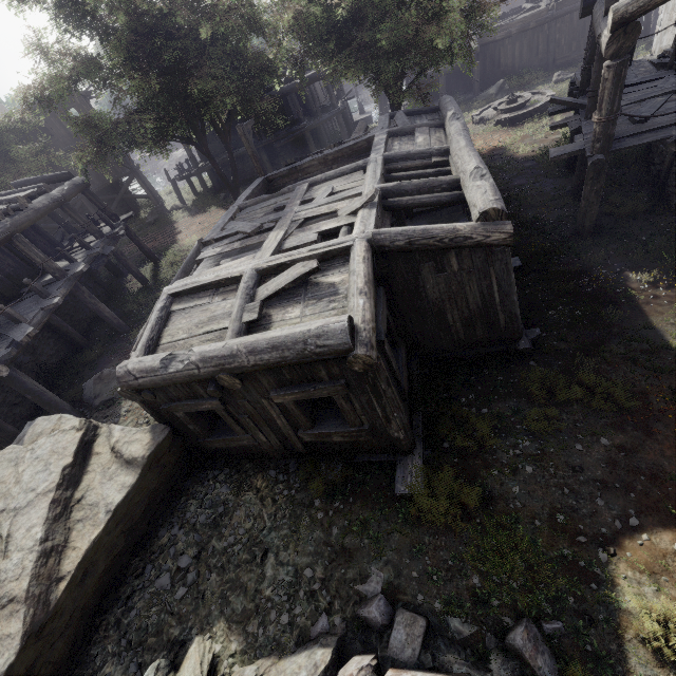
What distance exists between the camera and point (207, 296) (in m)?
7.00

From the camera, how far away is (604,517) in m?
4.75

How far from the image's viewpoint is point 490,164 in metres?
15.2

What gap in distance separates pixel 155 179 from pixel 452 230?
60.6 m

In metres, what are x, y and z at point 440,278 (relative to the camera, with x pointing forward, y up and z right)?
(6.30, 1.11, 1.92)

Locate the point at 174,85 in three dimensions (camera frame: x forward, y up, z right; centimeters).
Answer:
(1537, 1150, -742)

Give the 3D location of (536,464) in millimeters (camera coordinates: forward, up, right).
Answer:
(5508, -2057, 3227)

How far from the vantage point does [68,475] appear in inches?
236

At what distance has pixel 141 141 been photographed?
1572cm

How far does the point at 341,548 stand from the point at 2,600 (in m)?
4.69

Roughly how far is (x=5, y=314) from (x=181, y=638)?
983cm

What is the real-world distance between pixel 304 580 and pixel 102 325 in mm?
14331

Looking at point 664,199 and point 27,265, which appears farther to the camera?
point 27,265

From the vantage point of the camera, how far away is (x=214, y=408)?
6.05m

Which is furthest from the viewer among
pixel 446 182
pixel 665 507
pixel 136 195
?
pixel 136 195

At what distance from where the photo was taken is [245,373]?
538 cm

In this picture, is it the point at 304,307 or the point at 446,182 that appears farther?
the point at 446,182

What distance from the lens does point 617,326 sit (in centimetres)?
694

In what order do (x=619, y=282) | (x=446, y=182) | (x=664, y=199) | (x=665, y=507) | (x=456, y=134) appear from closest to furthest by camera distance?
(x=665, y=507) < (x=446, y=182) < (x=619, y=282) < (x=456, y=134) < (x=664, y=199)

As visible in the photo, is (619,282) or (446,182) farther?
(619,282)

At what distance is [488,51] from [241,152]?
62.7 feet

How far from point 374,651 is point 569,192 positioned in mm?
13560

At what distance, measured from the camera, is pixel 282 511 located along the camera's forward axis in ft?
20.5
